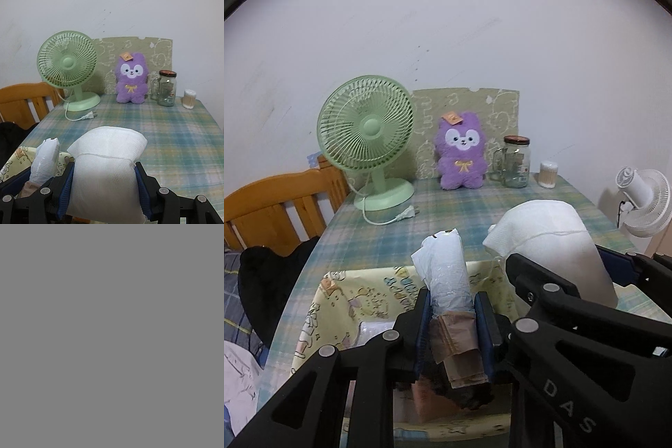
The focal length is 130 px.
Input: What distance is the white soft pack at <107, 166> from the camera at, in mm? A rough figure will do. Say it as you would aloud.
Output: ninety-three millimetres
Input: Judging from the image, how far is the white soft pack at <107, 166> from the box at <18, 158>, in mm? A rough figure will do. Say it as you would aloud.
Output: two hundred twenty-two millimetres
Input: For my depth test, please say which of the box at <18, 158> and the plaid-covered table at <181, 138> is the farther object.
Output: the plaid-covered table
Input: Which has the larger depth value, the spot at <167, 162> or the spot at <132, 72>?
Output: the spot at <132, 72>
